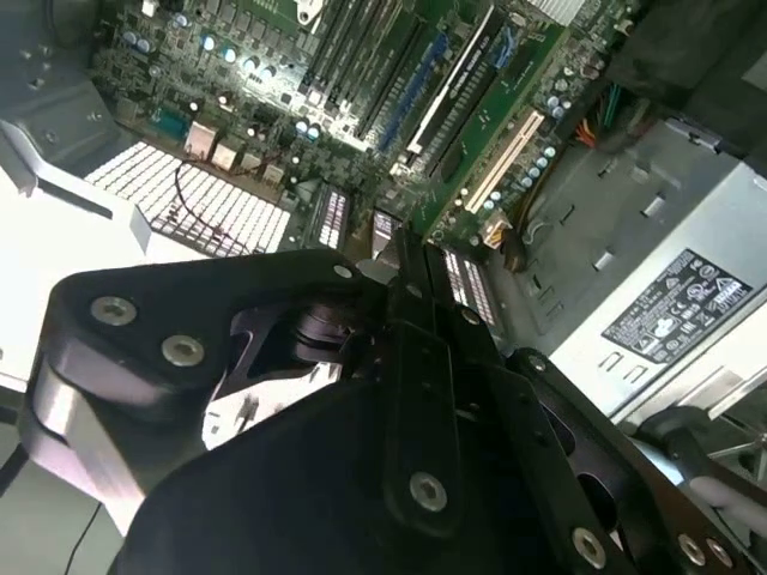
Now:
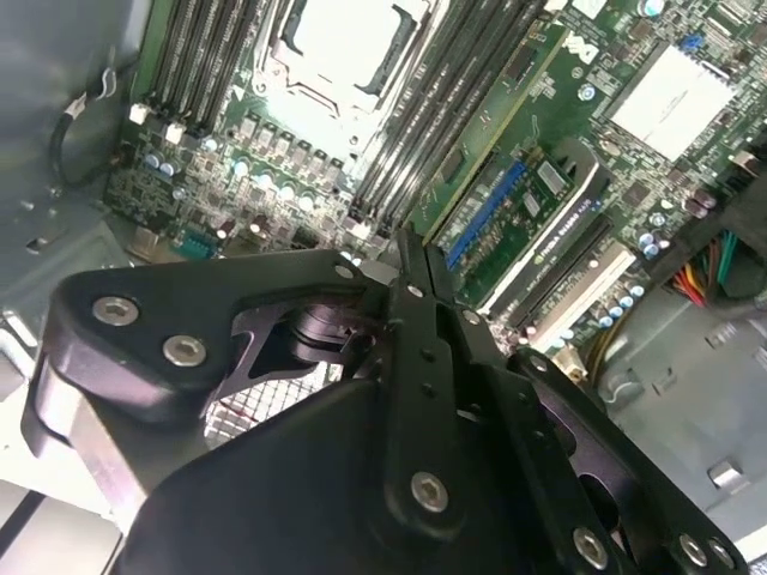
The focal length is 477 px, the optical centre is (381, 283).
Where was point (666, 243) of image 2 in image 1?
[569, 104]
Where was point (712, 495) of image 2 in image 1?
[593, 277]
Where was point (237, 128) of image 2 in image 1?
[204, 6]
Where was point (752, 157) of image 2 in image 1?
[630, 23]
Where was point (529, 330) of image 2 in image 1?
[462, 191]
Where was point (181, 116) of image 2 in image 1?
out of view
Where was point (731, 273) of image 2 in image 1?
[616, 119]
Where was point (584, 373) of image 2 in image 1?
[509, 226]
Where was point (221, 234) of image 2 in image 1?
[193, 106]
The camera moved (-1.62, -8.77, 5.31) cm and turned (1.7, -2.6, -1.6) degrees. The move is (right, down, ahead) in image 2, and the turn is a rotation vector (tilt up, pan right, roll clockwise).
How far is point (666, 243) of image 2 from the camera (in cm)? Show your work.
Same point in image 1: (569, 104)
Lens distortion: small
With the camera's turn undone = (569, 104) rotated by (-1.7, 2.6, 1.6) degrees = (597, 122)
Parallax in y = 122 − 243 = -121 px
Pixels from centre = 122 − 283 = -161 px
Depth = (focal length × move down − pixels from centre × move ahead) / parallax = (477 × (-8.77) − (-161) × 5.31) / (-121) = (-4183.29 − (-854.91)) / (-121) = -3328.38 / (-121) = 27.5 cm
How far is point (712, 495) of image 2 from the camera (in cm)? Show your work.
Same point in image 1: (593, 277)
Lens distortion: small
With the camera's turn undone = (593, 277) rotated by (-1.7, 2.6, 1.6) degrees = (619, 298)
Parallax in y = 298 − 495 = -197 px
Pixels from centre = 298 − 283 = 15 px
Depth = (focal length × move down − pixels from centre × move ahead) / parallax = (477 × (-8.77) − 15 × 5.31) / (-197) = (-4183.29 − 79.65) / (-197) = -4262.94 / (-197) = 21.6 cm
